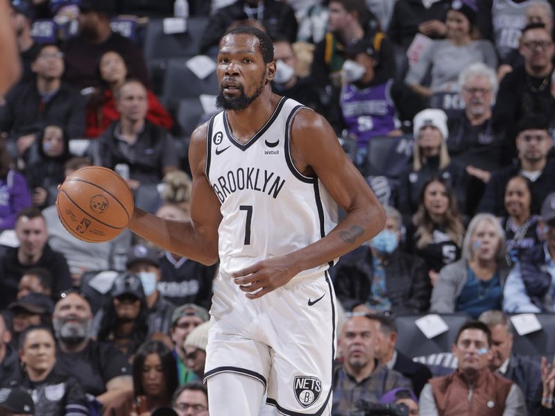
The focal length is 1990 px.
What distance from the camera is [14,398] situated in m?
12.2

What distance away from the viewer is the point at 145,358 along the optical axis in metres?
13.6

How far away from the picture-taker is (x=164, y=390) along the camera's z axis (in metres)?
13.7

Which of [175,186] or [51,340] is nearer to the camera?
[51,340]

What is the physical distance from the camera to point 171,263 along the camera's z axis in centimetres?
1648

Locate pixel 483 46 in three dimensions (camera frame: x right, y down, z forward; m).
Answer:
(2.12, -1.66, 20.50)

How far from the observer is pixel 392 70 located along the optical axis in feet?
65.5

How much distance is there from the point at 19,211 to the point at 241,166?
33.4 feet

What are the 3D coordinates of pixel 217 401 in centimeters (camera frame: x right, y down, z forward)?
(-23, 75, 774)

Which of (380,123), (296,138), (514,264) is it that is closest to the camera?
(296,138)

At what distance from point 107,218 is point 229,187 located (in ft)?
1.67

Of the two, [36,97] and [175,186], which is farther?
[36,97]

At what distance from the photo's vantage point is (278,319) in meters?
7.84

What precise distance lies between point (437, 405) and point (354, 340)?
2.28ft

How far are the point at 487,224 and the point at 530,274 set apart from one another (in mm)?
663

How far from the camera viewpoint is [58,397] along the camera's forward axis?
1330 centimetres

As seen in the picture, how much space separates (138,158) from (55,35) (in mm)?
4614

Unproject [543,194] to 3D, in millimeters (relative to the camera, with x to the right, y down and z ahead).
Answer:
(2286, -116, 17141)

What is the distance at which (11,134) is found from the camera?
20562 mm

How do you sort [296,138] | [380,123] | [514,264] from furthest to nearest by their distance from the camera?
[380,123] → [514,264] → [296,138]

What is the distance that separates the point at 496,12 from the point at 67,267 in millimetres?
6851

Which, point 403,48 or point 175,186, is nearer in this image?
point 175,186

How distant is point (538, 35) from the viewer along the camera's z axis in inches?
731
